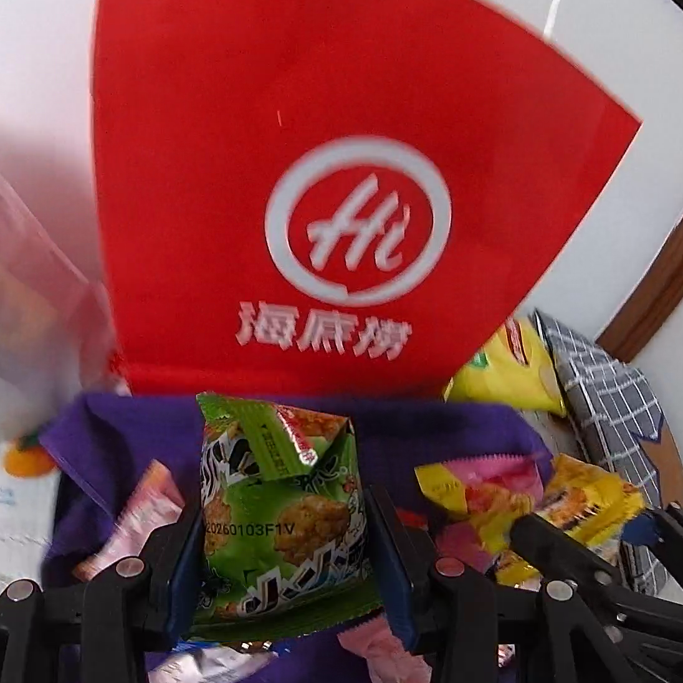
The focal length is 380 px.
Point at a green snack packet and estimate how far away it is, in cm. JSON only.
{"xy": [286, 530], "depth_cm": 8.6}
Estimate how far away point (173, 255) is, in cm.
15.6
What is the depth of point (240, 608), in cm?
8.3
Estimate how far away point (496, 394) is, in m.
0.294
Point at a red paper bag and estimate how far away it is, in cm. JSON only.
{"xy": [344, 164], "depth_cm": 12.8}
